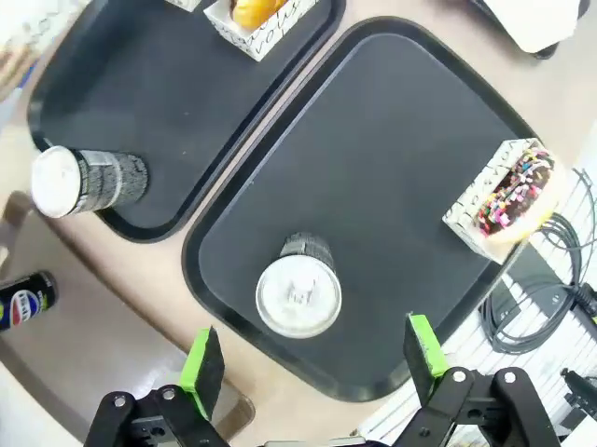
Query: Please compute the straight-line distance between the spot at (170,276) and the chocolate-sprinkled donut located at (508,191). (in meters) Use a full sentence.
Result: The segment joining the spot at (170,276) and the chocolate-sprinkled donut located at (508,191) has a length of 0.319 m.
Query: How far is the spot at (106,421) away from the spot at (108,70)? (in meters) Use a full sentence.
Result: Going straight from the spot at (106,421) to the spot at (108,70) covers 0.347 m.
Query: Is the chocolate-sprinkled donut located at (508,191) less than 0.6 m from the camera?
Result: Yes.
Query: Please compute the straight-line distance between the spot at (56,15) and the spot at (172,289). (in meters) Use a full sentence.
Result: The segment joining the spot at (56,15) and the spot at (172,289) has a length of 0.373 m.
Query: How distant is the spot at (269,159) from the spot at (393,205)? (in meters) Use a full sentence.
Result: Between the spot at (393,205) and the spot at (269,159), the distance is 0.121 m.
